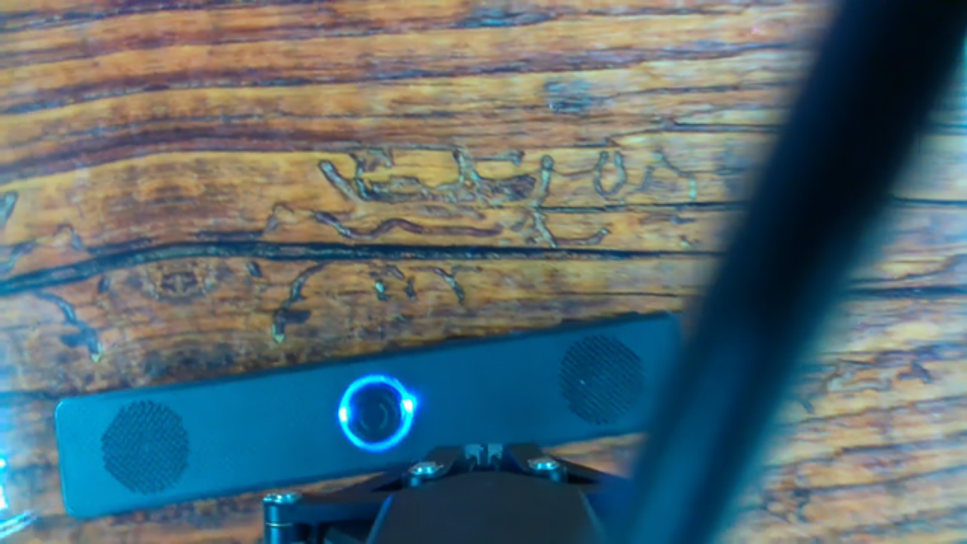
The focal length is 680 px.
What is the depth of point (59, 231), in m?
0.39
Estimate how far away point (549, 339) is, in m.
0.34
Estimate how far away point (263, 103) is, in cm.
39.4
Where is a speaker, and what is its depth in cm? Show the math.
Position in the image: (179, 443)
Edge pixels: (61, 460), (670, 367)
Apparent size = √((670 - 61)² + (460 - 367)²) = 616 px
True size ≈ 30.7 cm
Distance from the camera = focal length · true size / apparent size = 680 · 30.7 / 616 = 33.9 cm
